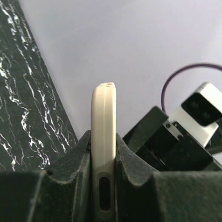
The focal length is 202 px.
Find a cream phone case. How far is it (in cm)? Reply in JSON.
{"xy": [103, 119], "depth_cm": 10.4}
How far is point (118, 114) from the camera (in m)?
0.771
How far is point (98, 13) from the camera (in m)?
0.686
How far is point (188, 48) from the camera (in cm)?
64.8
